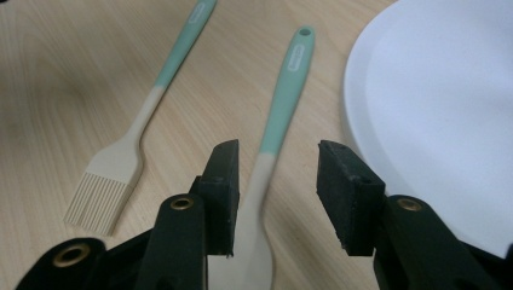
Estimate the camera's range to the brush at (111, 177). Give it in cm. About 15.4 cm
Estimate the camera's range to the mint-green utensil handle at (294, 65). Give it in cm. About 17.0 cm
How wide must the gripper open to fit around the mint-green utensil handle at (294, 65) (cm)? About 1.6 cm
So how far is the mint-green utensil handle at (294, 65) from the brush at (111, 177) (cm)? About 13.1 cm
